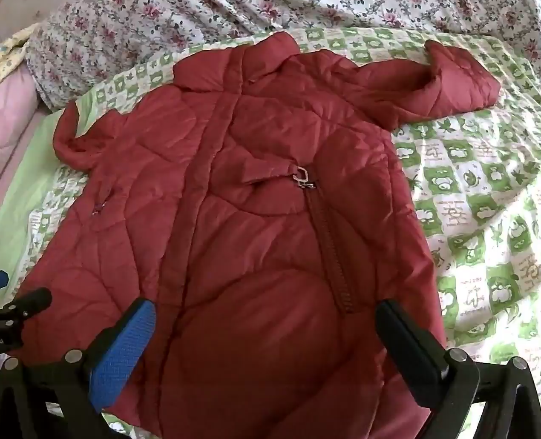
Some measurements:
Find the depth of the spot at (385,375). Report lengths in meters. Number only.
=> 0.113
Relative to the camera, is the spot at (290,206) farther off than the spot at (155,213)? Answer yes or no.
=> No
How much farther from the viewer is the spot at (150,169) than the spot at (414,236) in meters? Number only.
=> 0.183
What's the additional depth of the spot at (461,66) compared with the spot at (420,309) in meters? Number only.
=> 0.152
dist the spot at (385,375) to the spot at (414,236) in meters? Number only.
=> 0.088
